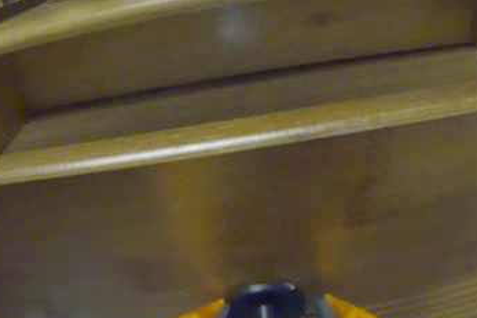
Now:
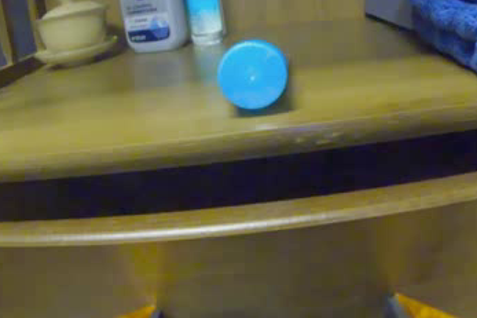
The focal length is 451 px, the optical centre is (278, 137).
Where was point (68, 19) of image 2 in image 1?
out of view
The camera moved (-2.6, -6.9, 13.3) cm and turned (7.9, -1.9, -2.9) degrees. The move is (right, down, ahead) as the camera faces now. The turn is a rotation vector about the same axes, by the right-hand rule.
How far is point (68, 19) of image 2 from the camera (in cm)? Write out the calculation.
Same point in image 1: out of view, so can't triangulate
Depth ~ 40.8 cm
